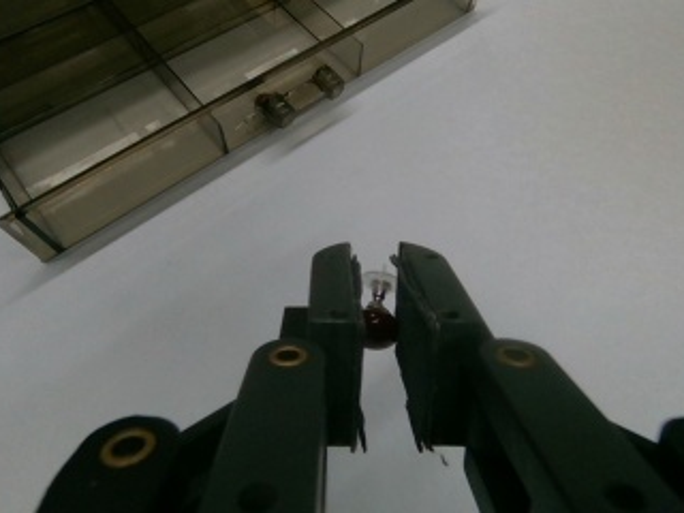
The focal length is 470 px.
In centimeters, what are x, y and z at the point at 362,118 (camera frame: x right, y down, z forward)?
(0.9, -6.0, 20.4)

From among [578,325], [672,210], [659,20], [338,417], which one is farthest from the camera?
[659,20]

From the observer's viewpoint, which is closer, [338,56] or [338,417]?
[338,417]

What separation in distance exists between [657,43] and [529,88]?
0.254ft

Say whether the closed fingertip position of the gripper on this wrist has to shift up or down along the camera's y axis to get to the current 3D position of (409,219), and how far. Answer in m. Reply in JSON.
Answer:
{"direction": "up", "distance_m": 0.022}

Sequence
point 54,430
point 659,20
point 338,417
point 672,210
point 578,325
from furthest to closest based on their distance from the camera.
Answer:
1. point 659,20
2. point 672,210
3. point 578,325
4. point 54,430
5. point 338,417

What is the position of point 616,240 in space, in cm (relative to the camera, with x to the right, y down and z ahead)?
(10.6, -0.6, 18.1)

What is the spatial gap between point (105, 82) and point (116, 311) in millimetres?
108

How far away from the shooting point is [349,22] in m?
0.229

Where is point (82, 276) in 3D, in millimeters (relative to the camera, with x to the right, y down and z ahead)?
(-94, 7, 164)

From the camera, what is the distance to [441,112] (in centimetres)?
20.7

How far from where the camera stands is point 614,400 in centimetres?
15.4

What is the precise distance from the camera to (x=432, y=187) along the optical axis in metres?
0.189

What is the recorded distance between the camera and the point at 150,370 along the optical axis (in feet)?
0.495

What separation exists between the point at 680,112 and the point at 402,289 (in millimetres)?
199

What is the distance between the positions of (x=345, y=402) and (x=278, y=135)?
14.3cm

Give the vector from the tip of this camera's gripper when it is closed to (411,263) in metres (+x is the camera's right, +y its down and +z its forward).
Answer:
(0.008, -0.006, -0.018)

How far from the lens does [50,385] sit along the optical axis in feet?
0.483

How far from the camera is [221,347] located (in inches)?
6.13

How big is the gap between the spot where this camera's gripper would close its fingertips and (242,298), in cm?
6.5

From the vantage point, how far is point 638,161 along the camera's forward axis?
7.85 inches

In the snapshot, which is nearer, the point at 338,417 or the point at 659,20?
the point at 338,417

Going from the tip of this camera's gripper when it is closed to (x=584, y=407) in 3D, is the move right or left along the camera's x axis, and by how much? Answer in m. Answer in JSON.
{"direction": "right", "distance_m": 0.026}

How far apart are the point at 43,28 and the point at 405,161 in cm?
15.4

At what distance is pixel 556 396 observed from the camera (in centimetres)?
6.3

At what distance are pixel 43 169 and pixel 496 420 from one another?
192 millimetres

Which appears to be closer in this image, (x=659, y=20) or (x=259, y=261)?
(x=259, y=261)
